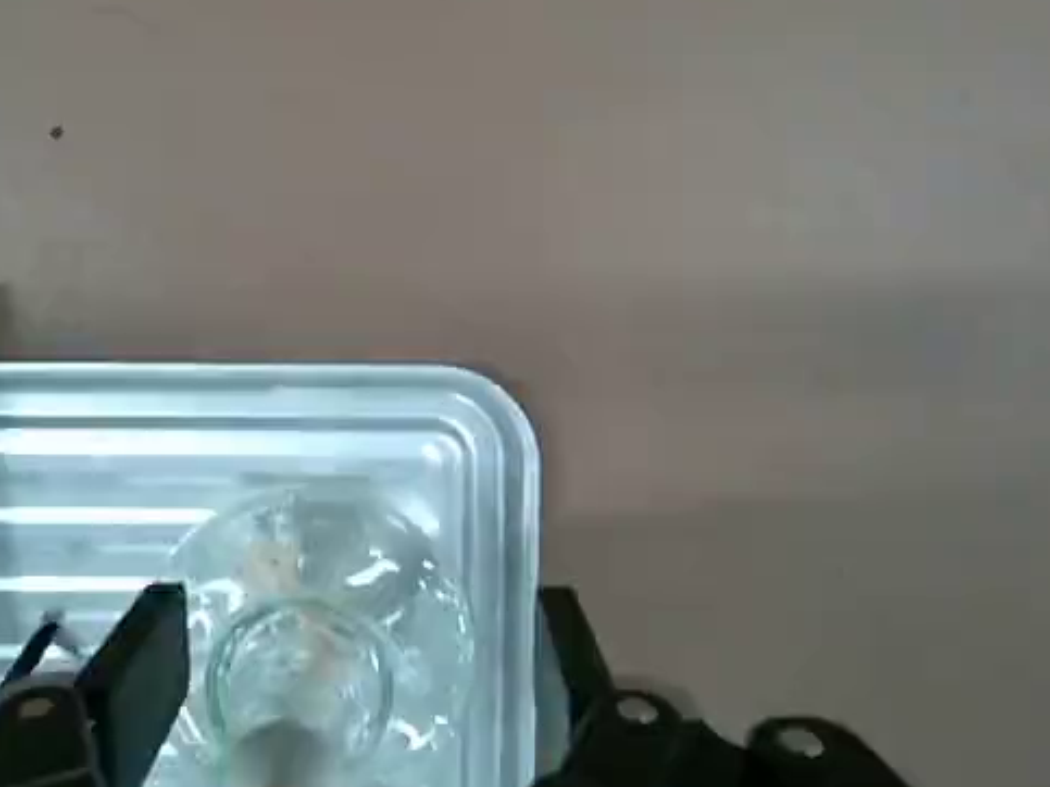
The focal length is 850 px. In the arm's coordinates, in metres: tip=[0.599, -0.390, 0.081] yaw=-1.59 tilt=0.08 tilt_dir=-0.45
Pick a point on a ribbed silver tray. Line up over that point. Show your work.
Ribbed silver tray: at (479, 464)
Where the gripper would land: (373, 512)
Offset right in the picture ≈ 0.030 m
Offset up in the picture ≈ 0.013 m
Picture right, in the arm's axes = (cos(yaw), sin(yaw)) = (cos(-1.59), sin(-1.59)) = (-0.019, -1.000)
Picture up, in the arm's axes = (-sin(yaw), cos(yaw)) = (1.000, -0.019)
Move = offset right * picture right + offset up * picture up = 0.030 * (-0.019, -1.000) + 0.013 * (1.000, -0.019) = (0.012, -0.030) m
Goal = tip + move = (0.599, -0.390) + (0.012, -0.030) = (0.611, -0.420) m
Distance to move = sqrt(0.012^2 + (-0.030)^2) = 0.032 m
Already lined up (within 0.02 m)? 0.032 >= 0.02, so no
